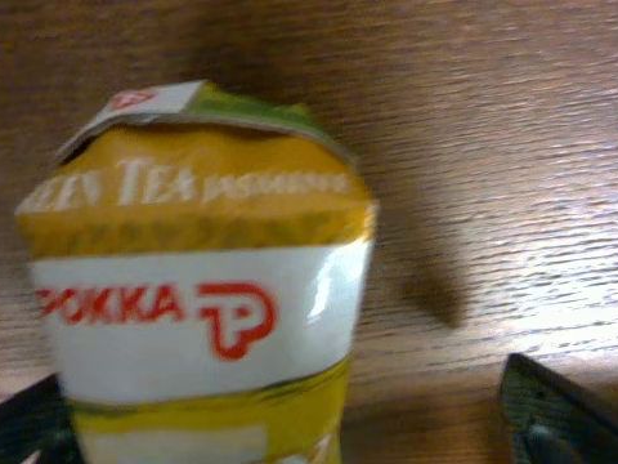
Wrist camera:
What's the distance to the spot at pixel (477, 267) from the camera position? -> Roughly 10.3 centimetres.
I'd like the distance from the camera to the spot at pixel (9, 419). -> That's 6.7 centimetres.
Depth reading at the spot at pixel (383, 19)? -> It's roughly 8.2 centimetres from the lens.
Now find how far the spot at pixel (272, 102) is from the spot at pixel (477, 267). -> Close to 6.3 centimetres.
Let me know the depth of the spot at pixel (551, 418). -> It's roughly 7.6 centimetres from the lens.
